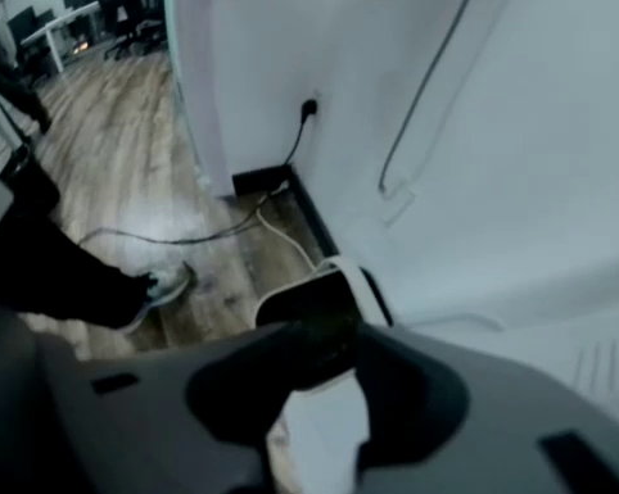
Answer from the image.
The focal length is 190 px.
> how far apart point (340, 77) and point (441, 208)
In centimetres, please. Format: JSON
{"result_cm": 29.0}
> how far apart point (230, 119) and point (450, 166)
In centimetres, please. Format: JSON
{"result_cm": 46.3}
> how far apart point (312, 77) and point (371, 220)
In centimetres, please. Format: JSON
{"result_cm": 34.6}
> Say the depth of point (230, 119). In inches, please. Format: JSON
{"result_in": 15.5}
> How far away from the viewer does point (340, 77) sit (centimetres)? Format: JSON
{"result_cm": 27.4}
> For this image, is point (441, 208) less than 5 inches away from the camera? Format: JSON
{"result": false}
